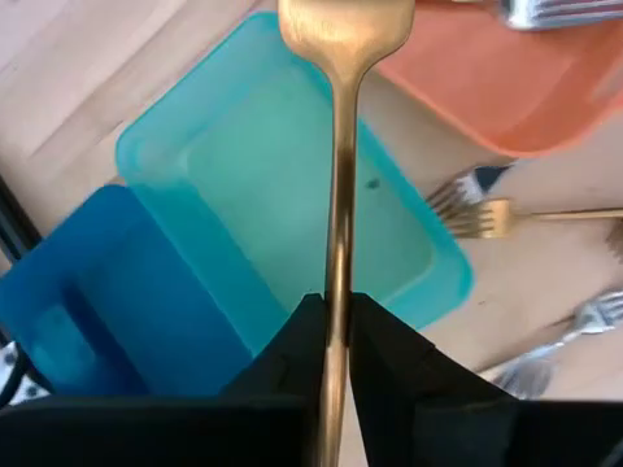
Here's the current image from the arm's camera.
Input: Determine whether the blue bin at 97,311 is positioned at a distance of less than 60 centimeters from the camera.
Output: Yep.
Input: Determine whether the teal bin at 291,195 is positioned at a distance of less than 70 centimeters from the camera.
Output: Yep.
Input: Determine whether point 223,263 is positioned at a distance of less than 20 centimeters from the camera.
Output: Nope.
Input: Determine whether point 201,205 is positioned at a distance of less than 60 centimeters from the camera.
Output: Yep.
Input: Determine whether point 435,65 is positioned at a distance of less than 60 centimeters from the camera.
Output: Yep.
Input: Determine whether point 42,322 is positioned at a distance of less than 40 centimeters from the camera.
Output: Yep.
